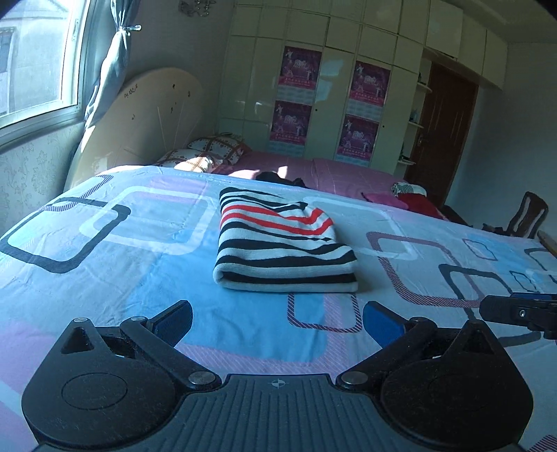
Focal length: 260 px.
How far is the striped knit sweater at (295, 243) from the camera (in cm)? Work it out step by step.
Physical size: about 19.9 cm
Edge pixels: (219, 237), (350, 248)
Size in the image = sqrt((350 - 219)^2 + (248 - 237)^2) = 131 px
Distance from the camera = focal length * physical size / size in the image = 260 * 19.9 / 131 = 39.5 cm
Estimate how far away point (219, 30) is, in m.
1.804
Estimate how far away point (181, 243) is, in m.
0.430
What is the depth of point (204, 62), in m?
1.798
